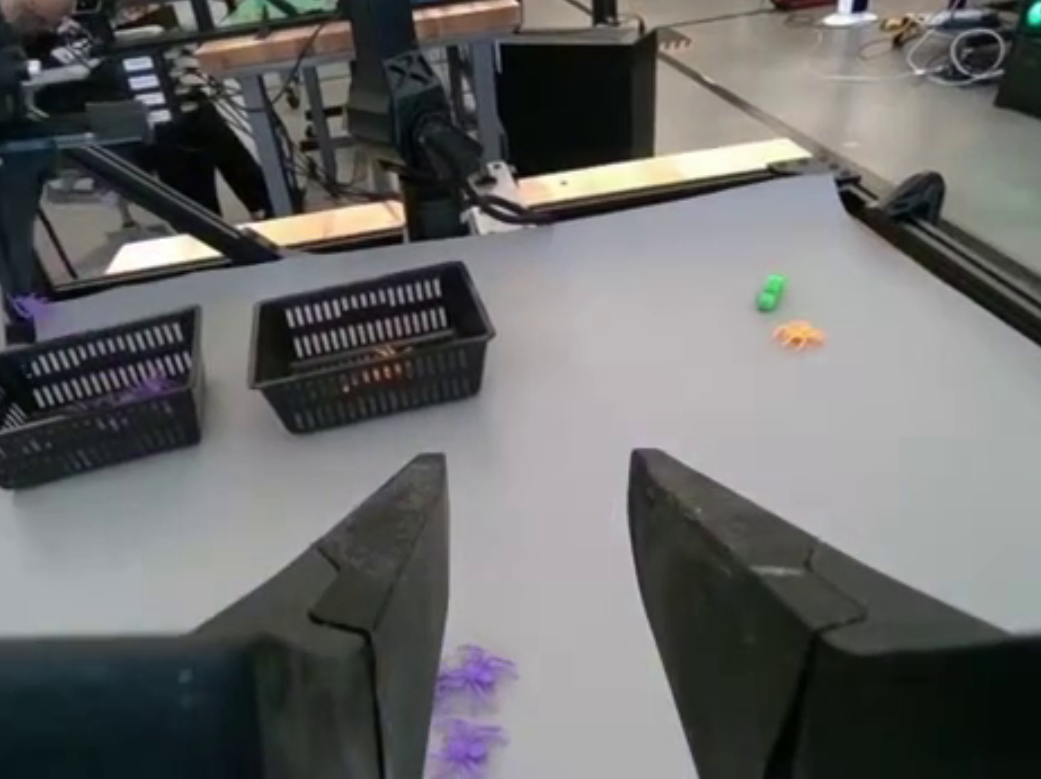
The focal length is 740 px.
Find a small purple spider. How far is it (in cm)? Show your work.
Position in the image: (474, 678)
Edges: (444, 706), (494, 656)
Size in the image = sqrt((494 - 444)^2 + (706 - 656)^2) = 71 px
True size: about 3.0 cm
Depth = focal length * true size / size in the image = 740 * 3.0 / 71 = 31.3 cm
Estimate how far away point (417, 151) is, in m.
0.598
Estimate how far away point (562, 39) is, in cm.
239.4
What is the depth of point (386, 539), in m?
0.076
